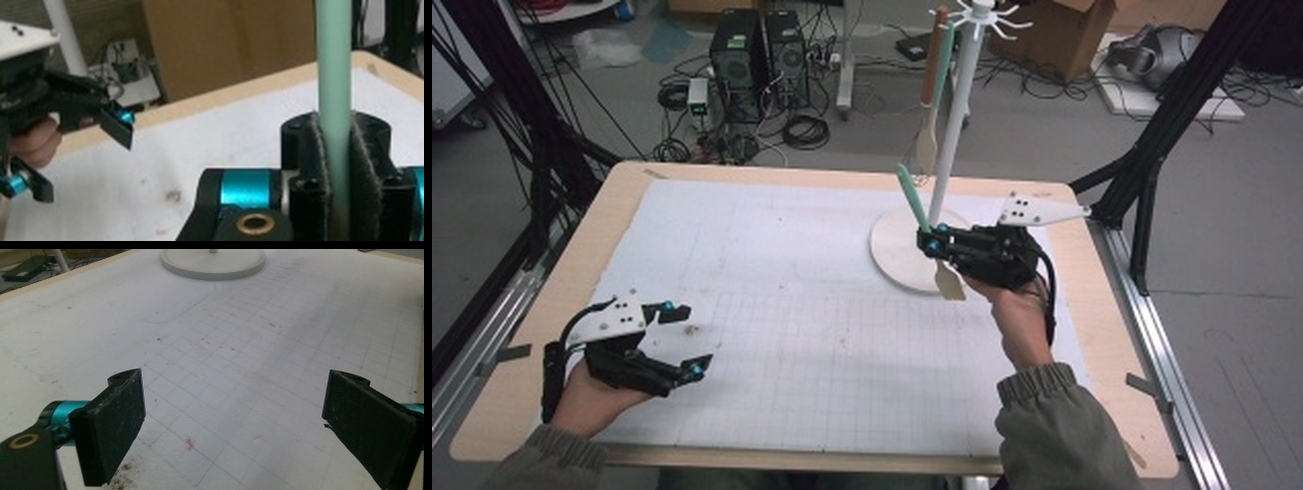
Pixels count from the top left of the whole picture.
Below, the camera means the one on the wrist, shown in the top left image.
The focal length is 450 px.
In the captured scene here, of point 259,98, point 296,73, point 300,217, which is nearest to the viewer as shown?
point 300,217

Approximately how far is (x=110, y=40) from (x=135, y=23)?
0.539ft

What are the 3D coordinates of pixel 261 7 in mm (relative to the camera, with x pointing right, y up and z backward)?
(222, 492, -1972)

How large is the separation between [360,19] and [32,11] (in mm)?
1788

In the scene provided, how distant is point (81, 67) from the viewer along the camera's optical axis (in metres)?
2.29

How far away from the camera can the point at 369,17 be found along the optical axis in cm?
206.3

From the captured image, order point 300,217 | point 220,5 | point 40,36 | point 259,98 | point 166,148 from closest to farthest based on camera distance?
point 300,217 < point 40,36 < point 166,148 < point 259,98 < point 220,5

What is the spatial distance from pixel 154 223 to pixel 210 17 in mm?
1591

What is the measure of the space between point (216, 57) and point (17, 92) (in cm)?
163.7

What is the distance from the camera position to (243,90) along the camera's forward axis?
721 mm

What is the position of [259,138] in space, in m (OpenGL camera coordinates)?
(0.061, -0.022, -0.560)

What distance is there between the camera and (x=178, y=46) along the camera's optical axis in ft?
6.51

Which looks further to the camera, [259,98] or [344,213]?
[259,98]

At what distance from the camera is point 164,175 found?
52.9cm

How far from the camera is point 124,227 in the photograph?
0.46m

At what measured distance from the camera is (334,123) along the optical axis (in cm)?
9.1

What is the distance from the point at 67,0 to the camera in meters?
2.50

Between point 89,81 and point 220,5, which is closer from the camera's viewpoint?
point 89,81

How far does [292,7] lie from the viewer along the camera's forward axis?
2.00 meters

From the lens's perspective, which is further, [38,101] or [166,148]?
[166,148]

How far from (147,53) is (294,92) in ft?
6.57

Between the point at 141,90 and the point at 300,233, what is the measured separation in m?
2.19

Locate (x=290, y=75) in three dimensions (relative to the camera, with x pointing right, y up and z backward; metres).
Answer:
(0.132, 0.074, -0.742)
